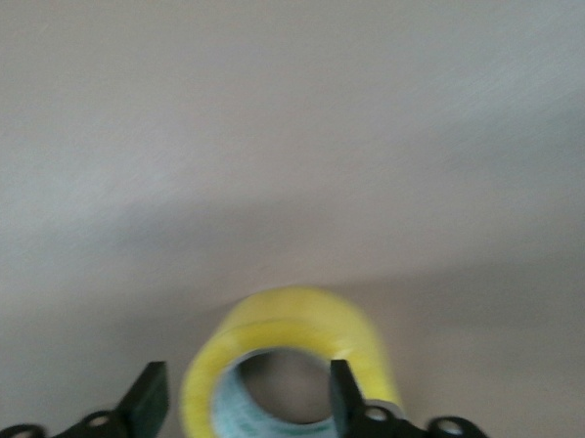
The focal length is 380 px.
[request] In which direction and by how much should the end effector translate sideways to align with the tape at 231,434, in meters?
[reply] Something like 0.012m to the left.
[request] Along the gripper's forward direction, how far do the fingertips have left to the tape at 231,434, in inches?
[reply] Approximately 1.3in.
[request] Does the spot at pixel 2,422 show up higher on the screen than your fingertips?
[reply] No.
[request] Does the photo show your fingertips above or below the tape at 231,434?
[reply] In the photo, the fingertips are above the tape at 231,434.
